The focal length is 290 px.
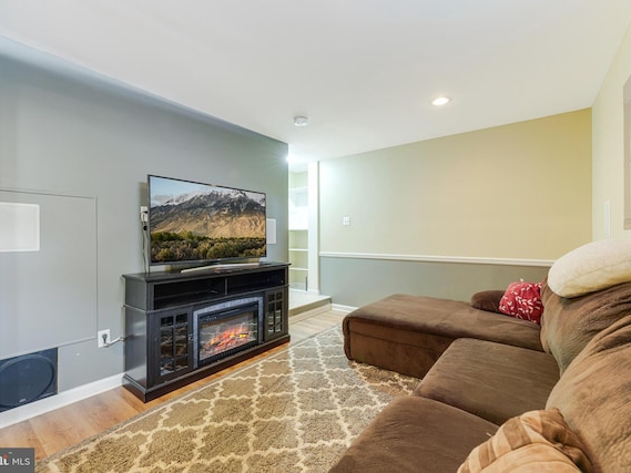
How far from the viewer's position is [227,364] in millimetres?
2473

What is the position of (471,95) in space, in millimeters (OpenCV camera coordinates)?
(1318, -1189, 2482)

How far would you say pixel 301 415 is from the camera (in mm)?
1779

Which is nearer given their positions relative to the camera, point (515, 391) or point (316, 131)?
point (515, 391)

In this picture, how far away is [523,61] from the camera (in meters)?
1.99

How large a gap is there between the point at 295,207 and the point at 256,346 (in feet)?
10.0

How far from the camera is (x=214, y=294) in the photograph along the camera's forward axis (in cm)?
248

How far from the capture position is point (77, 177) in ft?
6.62

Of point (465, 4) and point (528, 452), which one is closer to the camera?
point (528, 452)

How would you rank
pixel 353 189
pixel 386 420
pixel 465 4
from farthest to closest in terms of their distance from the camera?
pixel 353 189
pixel 465 4
pixel 386 420

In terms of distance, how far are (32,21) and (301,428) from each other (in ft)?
8.84

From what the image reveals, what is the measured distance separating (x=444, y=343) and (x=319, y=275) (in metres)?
2.63

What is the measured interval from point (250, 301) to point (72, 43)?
218 cm

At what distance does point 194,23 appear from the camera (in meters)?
1.61

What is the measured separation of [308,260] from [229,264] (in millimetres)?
1979

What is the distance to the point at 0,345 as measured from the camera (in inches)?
67.7

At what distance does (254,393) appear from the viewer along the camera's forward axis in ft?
6.68

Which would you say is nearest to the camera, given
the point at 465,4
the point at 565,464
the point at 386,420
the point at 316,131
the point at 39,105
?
the point at 565,464

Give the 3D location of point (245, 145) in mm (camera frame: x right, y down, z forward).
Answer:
(-763, -990, 3176)

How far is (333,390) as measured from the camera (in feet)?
6.78

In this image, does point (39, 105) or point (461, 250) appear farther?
point (461, 250)

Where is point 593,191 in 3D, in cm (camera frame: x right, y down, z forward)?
(251, -41, 267)

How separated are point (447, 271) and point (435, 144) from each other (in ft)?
5.02
